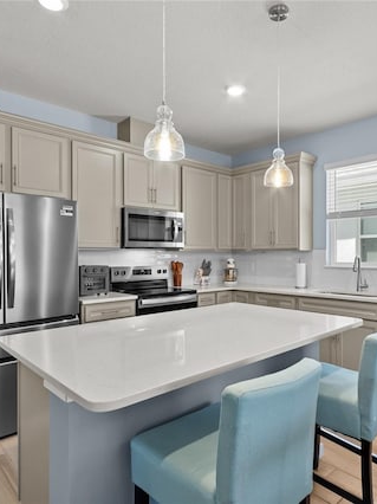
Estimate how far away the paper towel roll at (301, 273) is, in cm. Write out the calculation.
Opposite edges: (301, 262), (301, 288)
Actual size ≈ 31.3 cm
Size in pixels = 288 - 262 = 26 px
Focal length ≈ 370 px
Distance from the camera = focal length * actual size / size in pixels = 370 * 31.3 / 26 = 445.4 cm
